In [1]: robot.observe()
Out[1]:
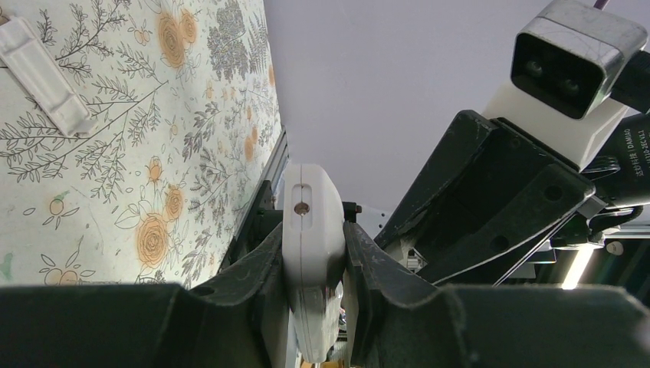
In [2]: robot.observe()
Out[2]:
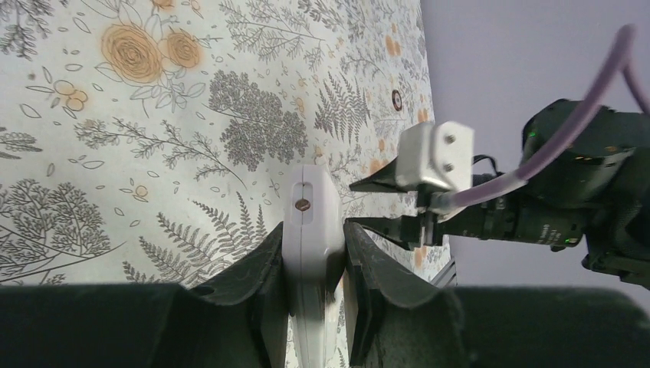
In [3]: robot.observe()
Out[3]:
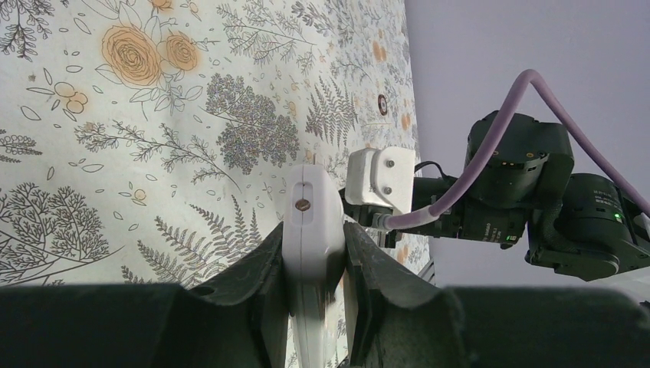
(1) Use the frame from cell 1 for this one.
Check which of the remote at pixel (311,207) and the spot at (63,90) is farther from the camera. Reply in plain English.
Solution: The spot at (63,90) is the more distant one.
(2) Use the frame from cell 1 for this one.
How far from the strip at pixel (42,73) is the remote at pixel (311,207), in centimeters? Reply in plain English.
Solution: 16.1 cm or so.
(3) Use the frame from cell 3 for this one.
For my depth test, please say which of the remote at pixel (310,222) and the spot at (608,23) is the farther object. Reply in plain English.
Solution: The spot at (608,23) sits farther back.
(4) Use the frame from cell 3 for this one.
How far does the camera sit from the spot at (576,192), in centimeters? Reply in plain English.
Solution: It's about 27.6 cm away.
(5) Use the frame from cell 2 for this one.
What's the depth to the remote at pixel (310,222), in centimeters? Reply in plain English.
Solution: Looks like 10.6 cm.
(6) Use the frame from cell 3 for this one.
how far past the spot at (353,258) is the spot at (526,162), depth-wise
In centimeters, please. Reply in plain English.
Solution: Roughly 12.5 cm farther from the camera.
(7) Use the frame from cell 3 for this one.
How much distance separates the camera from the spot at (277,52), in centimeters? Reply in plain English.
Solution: Somewhere near 35.5 cm.
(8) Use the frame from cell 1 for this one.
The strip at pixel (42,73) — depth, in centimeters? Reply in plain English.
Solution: It's 16.4 cm away.
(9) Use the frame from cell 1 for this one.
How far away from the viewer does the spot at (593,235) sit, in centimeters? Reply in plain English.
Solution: I'd estimate 26.1 cm.
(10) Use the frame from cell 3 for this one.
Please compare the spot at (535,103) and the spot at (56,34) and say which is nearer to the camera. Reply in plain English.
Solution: The spot at (56,34) is nearer the lens.
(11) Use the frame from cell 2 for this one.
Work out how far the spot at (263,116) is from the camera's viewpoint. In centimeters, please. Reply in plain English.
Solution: 31.9 cm or so.
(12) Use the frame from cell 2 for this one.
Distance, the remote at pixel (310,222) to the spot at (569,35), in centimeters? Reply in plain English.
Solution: roughly 83.2 cm
